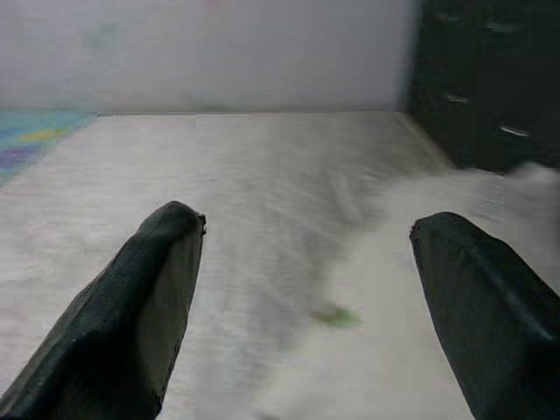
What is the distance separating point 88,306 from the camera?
2.29 inches

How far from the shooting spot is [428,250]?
0.10 metres

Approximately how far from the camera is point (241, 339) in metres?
0.51

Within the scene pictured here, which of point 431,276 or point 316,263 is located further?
point 316,263

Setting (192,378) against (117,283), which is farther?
(192,378)

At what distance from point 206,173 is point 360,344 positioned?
65.9cm

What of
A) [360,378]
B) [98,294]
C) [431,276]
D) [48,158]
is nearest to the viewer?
[98,294]

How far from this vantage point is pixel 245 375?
46.5 cm

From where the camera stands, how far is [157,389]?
0.07 m

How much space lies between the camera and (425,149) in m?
0.98

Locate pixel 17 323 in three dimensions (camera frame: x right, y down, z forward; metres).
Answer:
(-0.407, 0.179, 0.556)

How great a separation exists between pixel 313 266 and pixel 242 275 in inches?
4.94

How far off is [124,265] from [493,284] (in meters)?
0.07

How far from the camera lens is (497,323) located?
0.215ft

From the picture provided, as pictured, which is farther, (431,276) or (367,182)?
(367,182)

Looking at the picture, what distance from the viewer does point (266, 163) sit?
0.95m

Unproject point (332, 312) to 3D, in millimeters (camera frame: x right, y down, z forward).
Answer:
(65, 125, 424)

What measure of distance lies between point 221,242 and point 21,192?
1.899 ft

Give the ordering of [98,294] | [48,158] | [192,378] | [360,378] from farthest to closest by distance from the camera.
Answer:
1. [48,158]
2. [192,378]
3. [360,378]
4. [98,294]

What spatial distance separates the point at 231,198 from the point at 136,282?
76.4 centimetres

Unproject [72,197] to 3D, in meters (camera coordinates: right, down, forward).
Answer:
(-0.501, -0.027, 0.865)

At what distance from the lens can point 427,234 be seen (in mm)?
96
